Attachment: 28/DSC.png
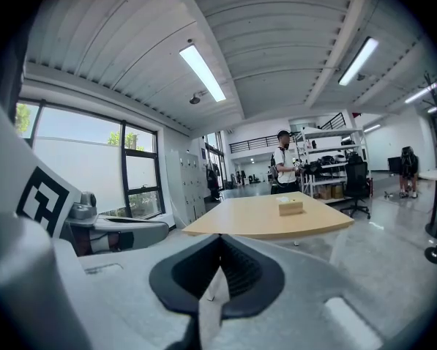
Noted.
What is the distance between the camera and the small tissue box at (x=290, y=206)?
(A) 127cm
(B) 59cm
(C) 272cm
(B)
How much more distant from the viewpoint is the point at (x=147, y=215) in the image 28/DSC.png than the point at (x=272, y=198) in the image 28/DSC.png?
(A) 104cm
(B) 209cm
(A)
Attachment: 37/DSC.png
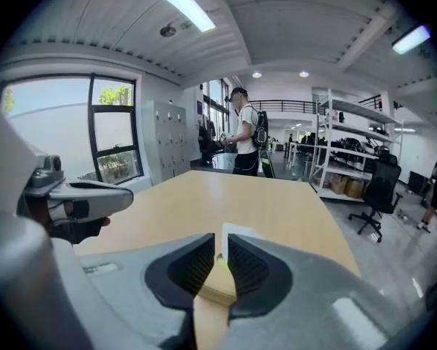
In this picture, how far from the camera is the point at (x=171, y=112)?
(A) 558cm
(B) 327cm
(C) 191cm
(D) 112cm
(C)
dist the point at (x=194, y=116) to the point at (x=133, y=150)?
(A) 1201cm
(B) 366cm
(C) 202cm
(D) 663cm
(C)
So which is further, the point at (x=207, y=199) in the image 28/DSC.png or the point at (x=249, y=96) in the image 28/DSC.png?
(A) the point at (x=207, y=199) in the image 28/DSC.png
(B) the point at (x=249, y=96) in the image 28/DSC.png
(A)
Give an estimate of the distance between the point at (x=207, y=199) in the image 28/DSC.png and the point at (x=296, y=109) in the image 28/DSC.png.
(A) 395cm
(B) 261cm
(A)
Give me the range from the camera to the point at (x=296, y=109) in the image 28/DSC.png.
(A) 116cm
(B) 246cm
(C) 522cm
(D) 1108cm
(B)
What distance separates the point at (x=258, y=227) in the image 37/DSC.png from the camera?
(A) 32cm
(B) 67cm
(A)
